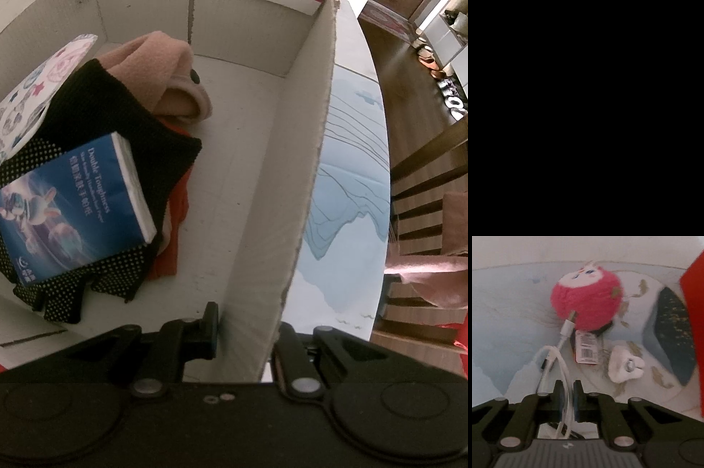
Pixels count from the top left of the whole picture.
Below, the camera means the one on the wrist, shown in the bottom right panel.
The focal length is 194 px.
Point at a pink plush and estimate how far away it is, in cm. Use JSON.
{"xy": [586, 302], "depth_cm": 23.2}
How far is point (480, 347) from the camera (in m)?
0.274
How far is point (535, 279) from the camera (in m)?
0.320
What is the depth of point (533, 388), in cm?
26.1
